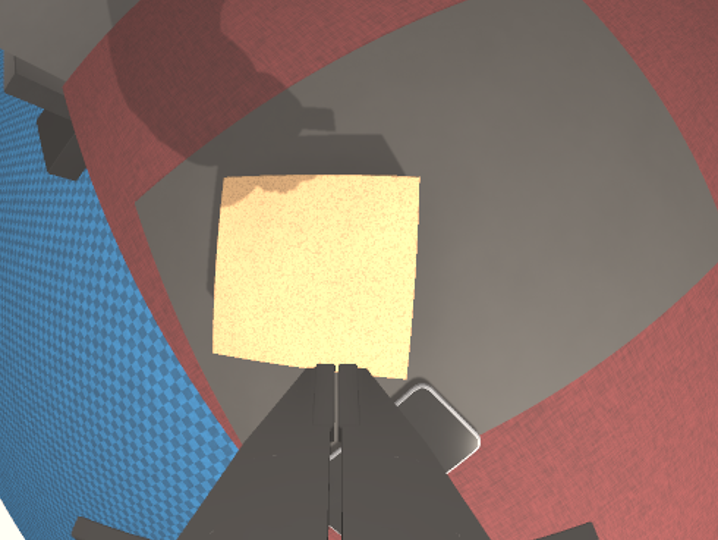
what is distance of the box seen at (317, 270) to the camera
Approx. 206 millimetres
Between point (692, 236) and point (139, 81), which is nearer the lens?
Point (692, 236)
What's the z-distance of point (601, 66) from the camera?
Approx. 229 millimetres
Where along the depth axis is point (161, 270), counting from the camera?
Approx. 285 millimetres
